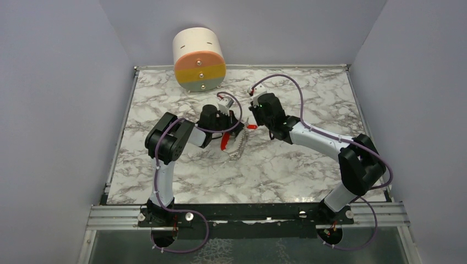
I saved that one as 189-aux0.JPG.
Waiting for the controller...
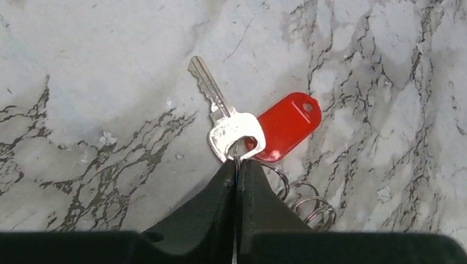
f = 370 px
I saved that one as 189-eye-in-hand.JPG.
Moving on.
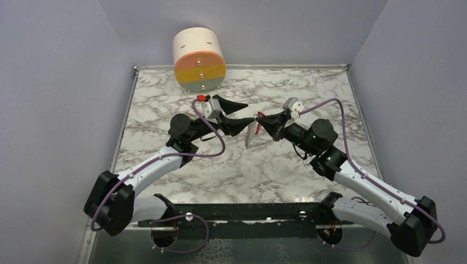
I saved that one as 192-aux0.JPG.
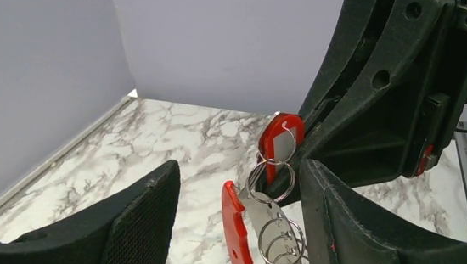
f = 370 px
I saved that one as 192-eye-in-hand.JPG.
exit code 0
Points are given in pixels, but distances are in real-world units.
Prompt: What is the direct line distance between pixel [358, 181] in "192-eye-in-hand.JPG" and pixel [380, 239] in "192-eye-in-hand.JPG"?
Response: Around 13.4 centimetres

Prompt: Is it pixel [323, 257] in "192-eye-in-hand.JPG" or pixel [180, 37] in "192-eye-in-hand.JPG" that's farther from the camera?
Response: Pixel [180, 37] in "192-eye-in-hand.JPG"

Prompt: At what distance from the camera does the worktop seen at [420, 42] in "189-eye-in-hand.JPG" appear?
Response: Around 26.0 centimetres

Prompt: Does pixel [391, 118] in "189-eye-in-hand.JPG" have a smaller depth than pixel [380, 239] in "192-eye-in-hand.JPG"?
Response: No

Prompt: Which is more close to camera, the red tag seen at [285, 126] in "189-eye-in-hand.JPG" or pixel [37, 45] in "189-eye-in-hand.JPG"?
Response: Pixel [37, 45] in "189-eye-in-hand.JPG"

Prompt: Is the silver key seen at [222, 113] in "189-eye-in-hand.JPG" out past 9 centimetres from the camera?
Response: Yes

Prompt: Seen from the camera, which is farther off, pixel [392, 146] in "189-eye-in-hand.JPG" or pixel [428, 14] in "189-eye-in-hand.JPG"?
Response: Pixel [428, 14] in "189-eye-in-hand.JPG"

